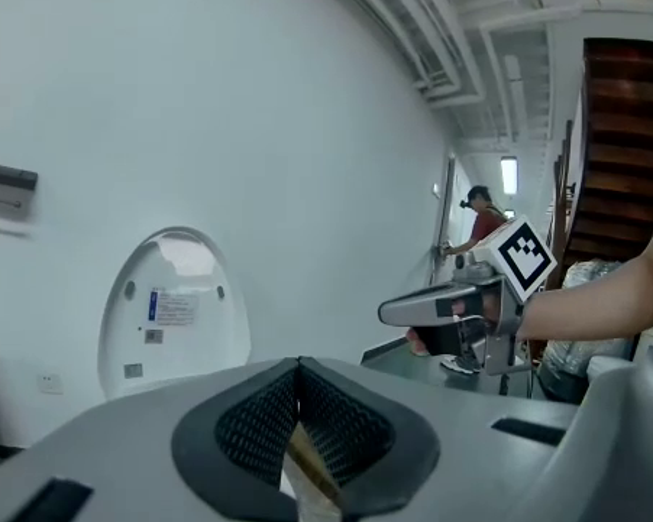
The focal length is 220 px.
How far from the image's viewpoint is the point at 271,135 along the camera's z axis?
73.4cm

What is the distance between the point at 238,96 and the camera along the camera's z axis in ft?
2.009

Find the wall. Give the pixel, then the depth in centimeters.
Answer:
(288, 266), 90.3 centimeters

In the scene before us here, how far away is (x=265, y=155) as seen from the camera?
737 millimetres

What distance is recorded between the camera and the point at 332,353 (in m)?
1.223

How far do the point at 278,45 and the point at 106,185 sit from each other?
0.853 meters

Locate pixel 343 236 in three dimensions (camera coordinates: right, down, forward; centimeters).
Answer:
(8.9, -12.4, 110.7)

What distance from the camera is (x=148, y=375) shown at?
1.482 feet

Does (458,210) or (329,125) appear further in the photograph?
(458,210)

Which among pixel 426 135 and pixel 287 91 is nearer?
pixel 287 91

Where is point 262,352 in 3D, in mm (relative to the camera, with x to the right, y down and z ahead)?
(-266, 397, 883)

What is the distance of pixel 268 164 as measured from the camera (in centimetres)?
75.3

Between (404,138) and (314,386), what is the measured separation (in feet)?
5.550

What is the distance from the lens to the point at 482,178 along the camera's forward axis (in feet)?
9.561

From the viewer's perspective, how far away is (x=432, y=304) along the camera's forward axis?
217 millimetres

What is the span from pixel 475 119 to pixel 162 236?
278.5 centimetres

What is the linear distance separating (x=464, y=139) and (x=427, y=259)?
1.571m

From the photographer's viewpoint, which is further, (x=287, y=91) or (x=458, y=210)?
(x=458, y=210)
